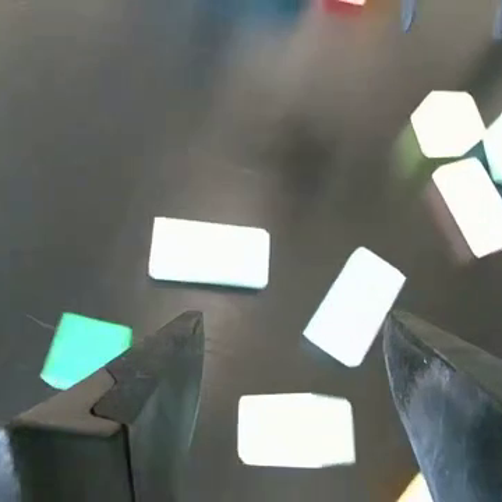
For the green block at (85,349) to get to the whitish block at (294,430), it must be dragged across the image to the right.
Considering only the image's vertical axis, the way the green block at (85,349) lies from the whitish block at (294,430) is up.
